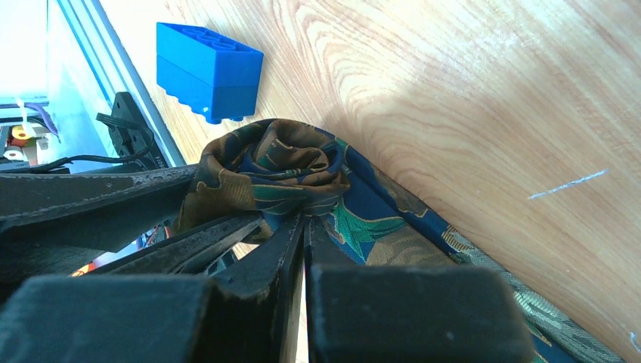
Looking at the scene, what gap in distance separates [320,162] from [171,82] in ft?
0.40

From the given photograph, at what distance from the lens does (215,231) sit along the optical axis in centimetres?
11.0

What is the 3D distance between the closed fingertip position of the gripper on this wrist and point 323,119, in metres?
0.05

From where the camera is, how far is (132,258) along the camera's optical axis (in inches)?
3.61

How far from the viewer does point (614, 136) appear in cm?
9.8

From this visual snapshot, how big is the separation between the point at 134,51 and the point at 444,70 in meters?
0.28

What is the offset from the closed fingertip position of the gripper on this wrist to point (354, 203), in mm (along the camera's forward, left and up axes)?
(9, -24, 6)

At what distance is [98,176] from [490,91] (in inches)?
5.28

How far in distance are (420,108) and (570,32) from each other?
5.3cm

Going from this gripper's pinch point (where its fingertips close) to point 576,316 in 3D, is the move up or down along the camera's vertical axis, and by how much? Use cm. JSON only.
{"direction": "down", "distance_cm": 3.1}

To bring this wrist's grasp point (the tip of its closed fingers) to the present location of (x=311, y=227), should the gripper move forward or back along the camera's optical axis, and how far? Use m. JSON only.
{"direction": "back", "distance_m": 0.028}

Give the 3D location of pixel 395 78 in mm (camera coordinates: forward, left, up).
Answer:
(139, -34, 44)

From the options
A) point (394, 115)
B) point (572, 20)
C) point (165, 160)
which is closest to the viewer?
point (572, 20)

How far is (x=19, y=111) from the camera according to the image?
1.735 feet

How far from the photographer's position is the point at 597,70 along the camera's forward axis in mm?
97

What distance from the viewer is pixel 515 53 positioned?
0.11 meters

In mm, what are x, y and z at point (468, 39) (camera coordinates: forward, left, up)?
(118, -55, 51)

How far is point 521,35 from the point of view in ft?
0.35

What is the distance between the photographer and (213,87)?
0.567 feet

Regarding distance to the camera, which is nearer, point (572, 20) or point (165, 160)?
point (572, 20)

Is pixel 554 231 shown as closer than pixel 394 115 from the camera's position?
Yes

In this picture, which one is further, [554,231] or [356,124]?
[356,124]

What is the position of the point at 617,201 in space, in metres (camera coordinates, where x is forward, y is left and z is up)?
(0.101, -0.095, -0.007)

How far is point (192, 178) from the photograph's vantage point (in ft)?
0.38

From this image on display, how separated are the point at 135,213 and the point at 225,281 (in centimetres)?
6.0

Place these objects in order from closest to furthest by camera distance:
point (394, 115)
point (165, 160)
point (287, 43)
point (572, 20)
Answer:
point (572, 20) < point (394, 115) < point (287, 43) < point (165, 160)

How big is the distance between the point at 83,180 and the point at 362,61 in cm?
11.7
